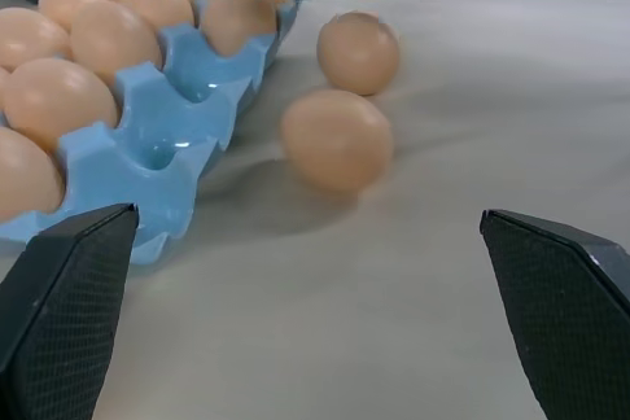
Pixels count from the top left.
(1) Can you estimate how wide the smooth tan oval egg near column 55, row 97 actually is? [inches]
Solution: 1.5 inches
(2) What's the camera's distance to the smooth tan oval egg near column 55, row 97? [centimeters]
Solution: Close to 19.1 centimeters.
